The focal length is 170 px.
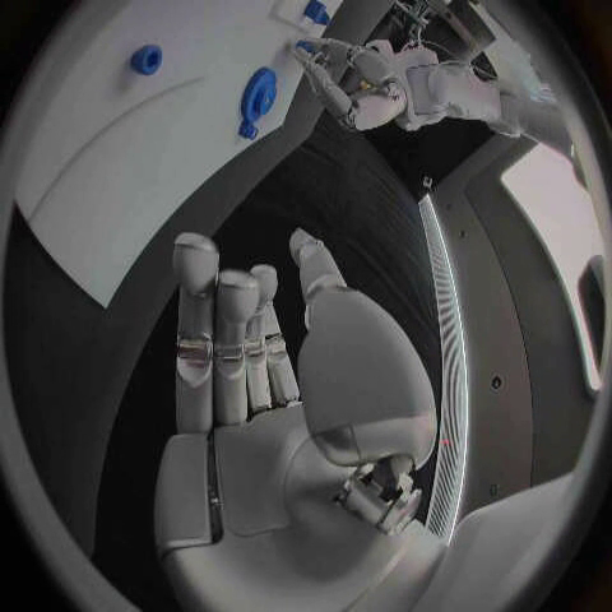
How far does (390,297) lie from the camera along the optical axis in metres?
1.043

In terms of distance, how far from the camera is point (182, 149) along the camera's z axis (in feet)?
0.362

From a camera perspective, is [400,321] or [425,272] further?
[425,272]

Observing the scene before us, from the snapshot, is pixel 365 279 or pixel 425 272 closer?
pixel 365 279

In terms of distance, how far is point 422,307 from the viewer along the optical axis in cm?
120.4

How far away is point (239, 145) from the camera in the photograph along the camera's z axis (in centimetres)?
19.8

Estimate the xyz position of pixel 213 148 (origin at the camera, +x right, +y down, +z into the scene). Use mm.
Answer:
(-102, -146, 152)

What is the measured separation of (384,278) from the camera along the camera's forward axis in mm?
1081

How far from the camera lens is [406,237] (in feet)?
4.841

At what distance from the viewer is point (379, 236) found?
4.032 ft

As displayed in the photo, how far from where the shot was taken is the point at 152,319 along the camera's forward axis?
0.215 metres

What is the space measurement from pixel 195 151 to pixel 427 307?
5.426ft

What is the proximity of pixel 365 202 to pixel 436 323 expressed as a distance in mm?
1084

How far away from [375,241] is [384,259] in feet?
0.417

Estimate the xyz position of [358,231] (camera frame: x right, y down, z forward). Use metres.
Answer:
(0.409, -0.421, 1.129)

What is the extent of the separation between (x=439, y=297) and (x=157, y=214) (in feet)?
6.542

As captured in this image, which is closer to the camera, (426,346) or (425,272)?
(426,346)

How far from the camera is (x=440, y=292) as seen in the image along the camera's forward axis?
141.0 centimetres

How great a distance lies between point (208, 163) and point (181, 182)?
0.145 feet

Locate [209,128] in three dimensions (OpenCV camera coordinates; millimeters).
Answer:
(-94, -146, 124)

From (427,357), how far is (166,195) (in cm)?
146.9
